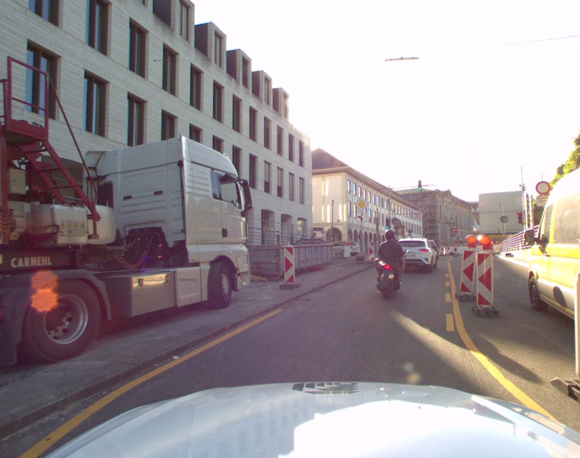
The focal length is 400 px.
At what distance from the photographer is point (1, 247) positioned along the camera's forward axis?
5137 millimetres

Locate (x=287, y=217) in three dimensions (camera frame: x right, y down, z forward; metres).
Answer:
(-0.07, -1.16, 40.00)

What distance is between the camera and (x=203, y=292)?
7.86m

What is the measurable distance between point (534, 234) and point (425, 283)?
5222mm

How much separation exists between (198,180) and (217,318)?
2703mm

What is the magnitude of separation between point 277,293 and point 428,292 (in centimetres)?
404

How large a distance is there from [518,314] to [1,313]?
794 centimetres

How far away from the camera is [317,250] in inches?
733

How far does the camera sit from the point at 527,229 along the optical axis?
759cm

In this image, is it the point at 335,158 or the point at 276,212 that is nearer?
the point at 276,212

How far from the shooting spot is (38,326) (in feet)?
15.7

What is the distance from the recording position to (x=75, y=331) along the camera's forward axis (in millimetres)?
5410

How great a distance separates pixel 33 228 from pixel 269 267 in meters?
9.96

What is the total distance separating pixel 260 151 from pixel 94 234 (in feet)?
88.0

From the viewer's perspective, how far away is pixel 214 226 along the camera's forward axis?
841 centimetres

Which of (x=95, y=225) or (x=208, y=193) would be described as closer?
(x=95, y=225)

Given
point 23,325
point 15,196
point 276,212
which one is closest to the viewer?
point 23,325

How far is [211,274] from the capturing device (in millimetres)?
8091

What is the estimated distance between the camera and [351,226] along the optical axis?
5483 cm

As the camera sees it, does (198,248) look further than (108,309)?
Yes

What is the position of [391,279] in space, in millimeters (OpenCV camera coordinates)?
(2454, 1182, 9331)

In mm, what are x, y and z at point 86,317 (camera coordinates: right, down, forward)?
(-2628, 1146, 5468)

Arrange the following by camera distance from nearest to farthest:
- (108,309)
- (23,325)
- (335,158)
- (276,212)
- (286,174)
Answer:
(23,325) < (108,309) < (276,212) < (286,174) < (335,158)
